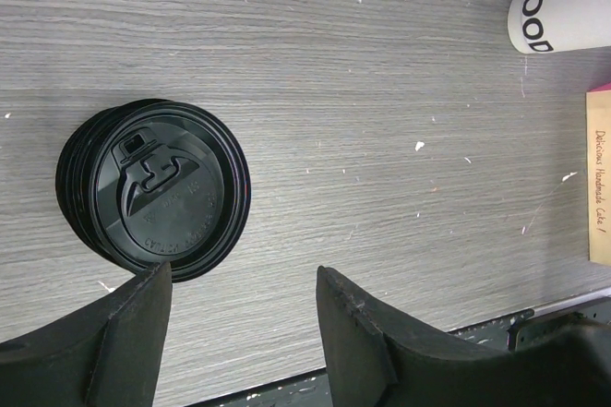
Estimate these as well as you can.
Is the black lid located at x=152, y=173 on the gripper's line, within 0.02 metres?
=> no
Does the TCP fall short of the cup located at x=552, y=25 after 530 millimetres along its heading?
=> no
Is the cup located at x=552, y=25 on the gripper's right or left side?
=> I'd say right.
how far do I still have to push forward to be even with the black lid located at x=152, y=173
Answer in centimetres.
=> Roughly 7.3 centimetres.
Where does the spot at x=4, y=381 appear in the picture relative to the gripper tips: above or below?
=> In the picture, the spot at x=4, y=381 is below the gripper tips.
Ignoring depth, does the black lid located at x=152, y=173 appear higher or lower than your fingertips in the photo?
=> The black lid located at x=152, y=173 is higher in the photo.
